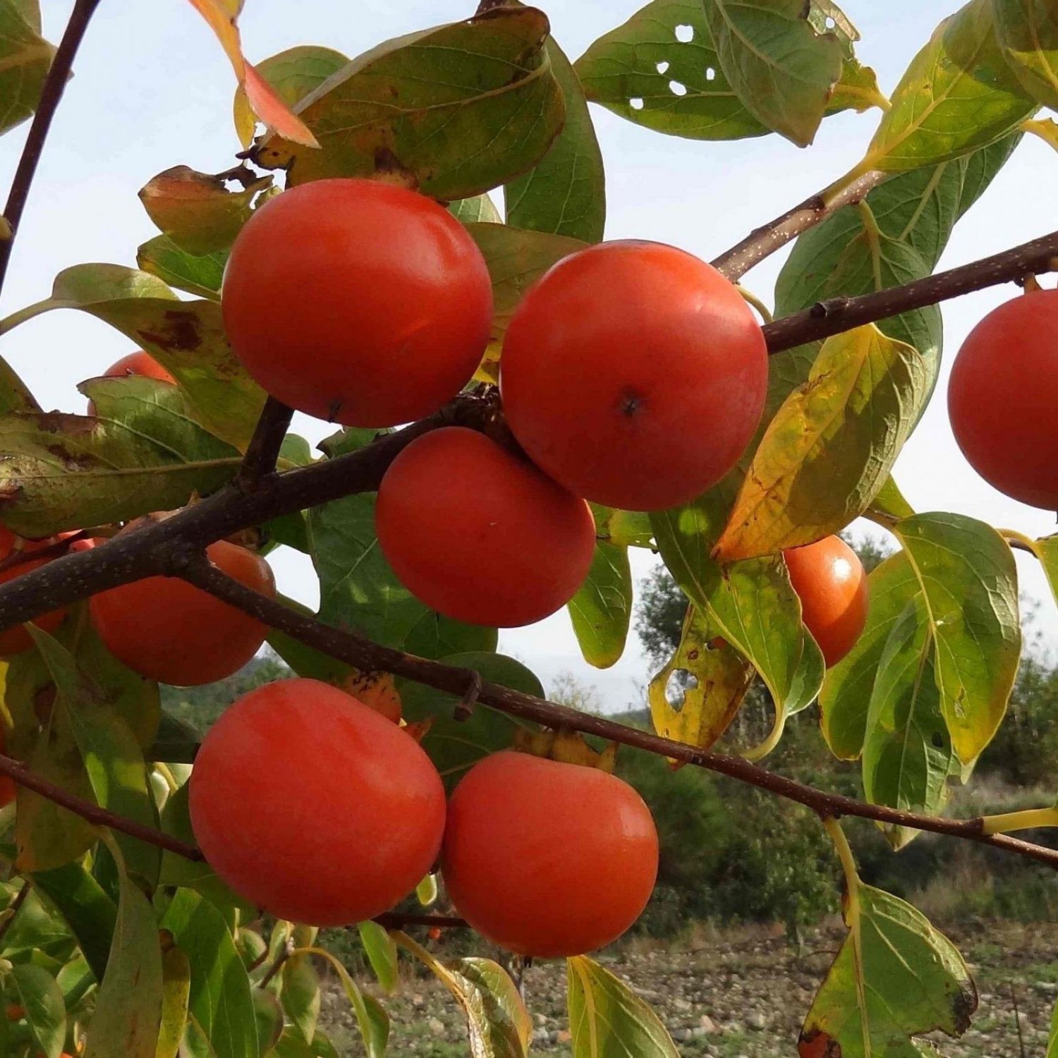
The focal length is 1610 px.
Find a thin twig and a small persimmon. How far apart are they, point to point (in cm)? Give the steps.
Thin twig: at (264, 446), depth: about 43.2 cm
Small persimmon: at (314, 804), depth: about 41.3 cm
Offset across the image: about 9.5 cm
Depth offset = 43.2 - 41.3 = 1.9 cm
Total distance = sqrt(offset across the image^2 + depth offset^2) = sqrt(9.5^2 + 1.9^2) = 9.7 cm
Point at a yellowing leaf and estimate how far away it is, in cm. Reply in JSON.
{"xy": [829, 444], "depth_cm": 46.1}
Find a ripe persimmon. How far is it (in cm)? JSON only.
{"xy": [357, 302], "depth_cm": 39.2}
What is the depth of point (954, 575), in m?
0.551
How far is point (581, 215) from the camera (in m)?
0.537
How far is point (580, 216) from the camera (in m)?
0.537
